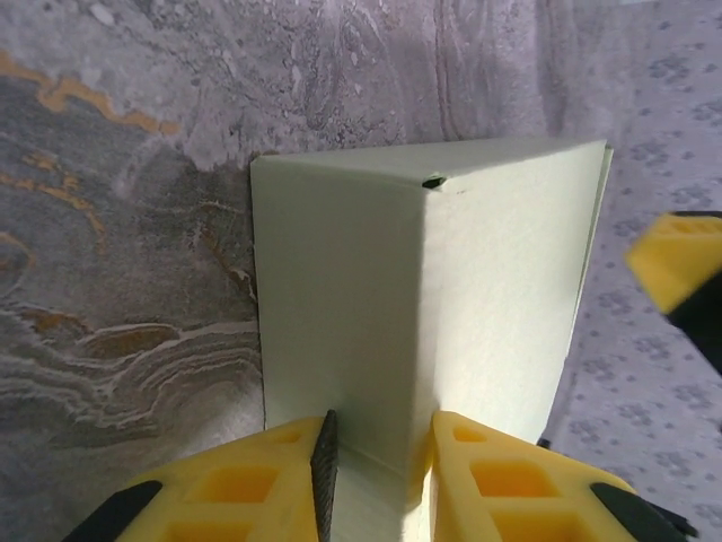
Which ways, and how much each, should the gripper shift so its fingertips land on the paper box @ [339, 282]?
A) 0.006 m to the left, then 0.036 m up, then 0.002 m forward
B) 0.006 m to the left, then 0.036 m down, then 0.002 m forward
A)
